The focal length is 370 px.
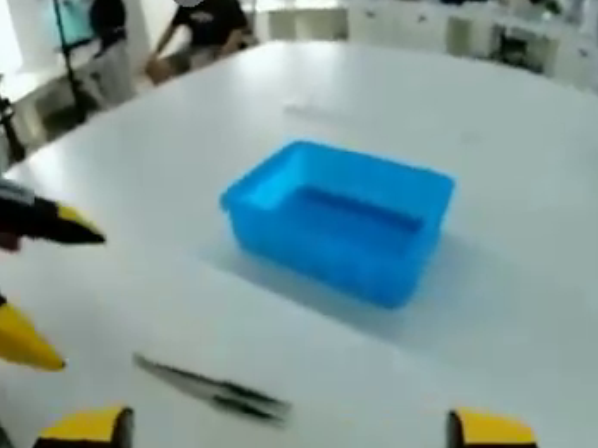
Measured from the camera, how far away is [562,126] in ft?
1.690

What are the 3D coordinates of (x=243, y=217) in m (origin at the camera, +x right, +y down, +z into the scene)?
(-0.045, -0.005, 0.299)

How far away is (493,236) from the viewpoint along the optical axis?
0.315 metres

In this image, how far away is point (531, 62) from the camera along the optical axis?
129.46 inches

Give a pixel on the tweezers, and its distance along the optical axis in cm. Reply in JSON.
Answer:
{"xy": [214, 390], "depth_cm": 22.1}

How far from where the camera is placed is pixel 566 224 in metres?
0.318

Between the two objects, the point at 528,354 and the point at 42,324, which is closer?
the point at 528,354

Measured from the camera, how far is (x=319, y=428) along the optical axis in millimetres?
196

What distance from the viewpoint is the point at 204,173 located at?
45.3cm

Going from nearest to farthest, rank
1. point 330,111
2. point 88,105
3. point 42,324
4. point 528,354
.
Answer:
1. point 528,354
2. point 42,324
3. point 330,111
4. point 88,105

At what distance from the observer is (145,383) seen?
225 mm

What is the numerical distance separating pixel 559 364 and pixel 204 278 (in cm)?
29.5

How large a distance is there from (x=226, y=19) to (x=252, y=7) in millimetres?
346

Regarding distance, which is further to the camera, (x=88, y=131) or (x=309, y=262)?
(x=88, y=131)

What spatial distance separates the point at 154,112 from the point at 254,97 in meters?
0.209

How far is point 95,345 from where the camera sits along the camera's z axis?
0.252m

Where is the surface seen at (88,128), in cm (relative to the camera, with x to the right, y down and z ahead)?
(-45.4, -21.1, 68.2)

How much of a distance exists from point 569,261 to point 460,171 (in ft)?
0.572
